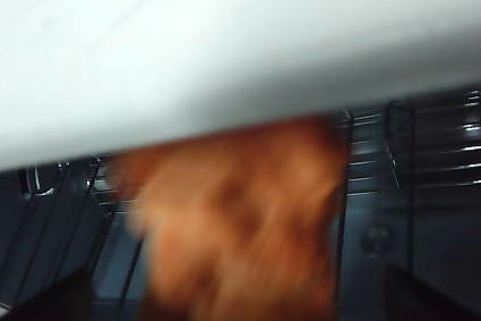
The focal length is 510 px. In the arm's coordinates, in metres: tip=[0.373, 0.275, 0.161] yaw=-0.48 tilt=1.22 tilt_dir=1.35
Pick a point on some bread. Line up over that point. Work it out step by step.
Bread: pixel (238, 229)
Spot straight below the gripper: (240, 283)
Offset right in the image ≈ 0.017 m
Offset up in the image ≈ -0.007 m (measured in the arm's xy plane; from this camera angle, the point appears above the landing spot)
Image right, in the arm's axes = (cos(yaw), sin(yaw)) = (cos(-0.48), sin(-0.48)) = (0.887, -0.462)
Image up, in the arm's axes = (-sin(yaw), cos(yaw)) = (0.462, 0.887)
Move = offset right × image right + offset up × image up = 0.017 × (0.887, -0.462) + (-0.007) × (0.462, 0.887) = (0.012, -0.014) m
Goal = tip + move = (0.373, 0.275) + (0.012, -0.014) = (0.385, 0.261) m
Distance to move = √(0.012² + (-0.014)²) = 0.018 m
Lined up before moving (within 0.02 m)? 0.018 < 0.02, so yes
